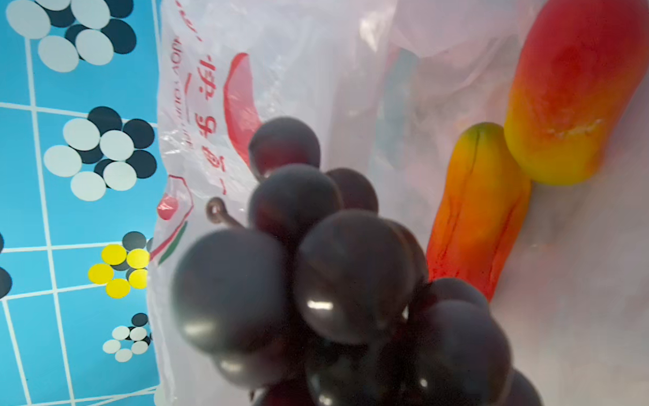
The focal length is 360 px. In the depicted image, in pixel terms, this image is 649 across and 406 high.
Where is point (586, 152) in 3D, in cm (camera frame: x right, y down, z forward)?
(11.2, -2.0, 14.5)

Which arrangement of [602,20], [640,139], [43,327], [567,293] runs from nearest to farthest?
[602,20] → [640,139] → [567,293] → [43,327]

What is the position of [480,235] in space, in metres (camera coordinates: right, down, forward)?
(0.083, 0.016, 0.180)

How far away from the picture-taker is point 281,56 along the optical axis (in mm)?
139

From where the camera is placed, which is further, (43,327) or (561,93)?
(43,327)

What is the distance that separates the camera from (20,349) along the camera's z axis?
1.623 feet

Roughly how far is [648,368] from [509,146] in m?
0.117

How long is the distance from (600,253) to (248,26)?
187mm

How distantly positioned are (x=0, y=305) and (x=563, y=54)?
0.618 metres

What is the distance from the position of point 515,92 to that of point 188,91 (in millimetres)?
147

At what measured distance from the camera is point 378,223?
0.072 metres

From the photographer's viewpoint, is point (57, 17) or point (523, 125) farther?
point (57, 17)

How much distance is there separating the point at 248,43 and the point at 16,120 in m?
0.437

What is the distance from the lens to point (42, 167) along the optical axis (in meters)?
0.465

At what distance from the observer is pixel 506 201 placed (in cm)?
17.3

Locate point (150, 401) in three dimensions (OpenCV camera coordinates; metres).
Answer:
(-0.272, 0.298, 0.581)

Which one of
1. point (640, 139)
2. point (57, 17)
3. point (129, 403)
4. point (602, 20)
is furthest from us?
point (129, 403)

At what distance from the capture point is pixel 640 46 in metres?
0.127

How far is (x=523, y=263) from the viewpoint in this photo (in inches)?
8.10

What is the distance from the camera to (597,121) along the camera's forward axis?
5.43 inches

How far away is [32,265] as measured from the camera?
481 millimetres

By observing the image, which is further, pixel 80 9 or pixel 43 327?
pixel 43 327

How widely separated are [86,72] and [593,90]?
0.513m
